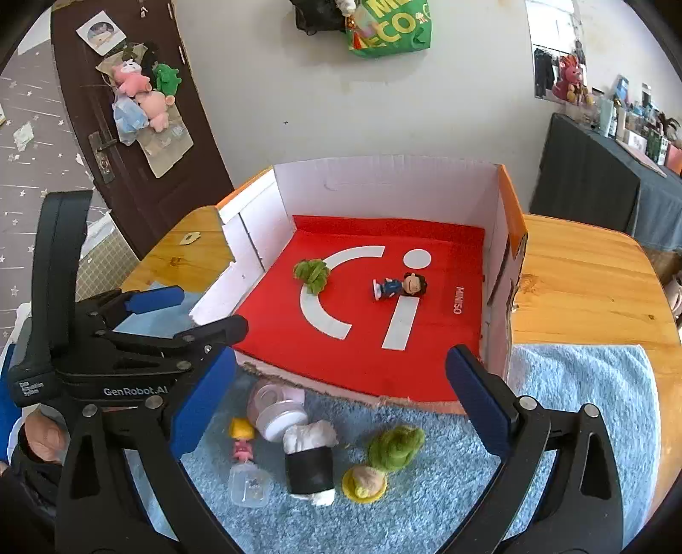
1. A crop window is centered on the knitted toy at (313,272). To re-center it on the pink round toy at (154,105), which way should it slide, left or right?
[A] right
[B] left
[B] left
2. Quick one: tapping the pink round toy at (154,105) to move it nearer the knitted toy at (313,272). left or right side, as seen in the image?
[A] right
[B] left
[B] left
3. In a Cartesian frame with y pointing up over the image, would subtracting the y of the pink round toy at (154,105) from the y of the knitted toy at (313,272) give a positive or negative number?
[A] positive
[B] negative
[B] negative
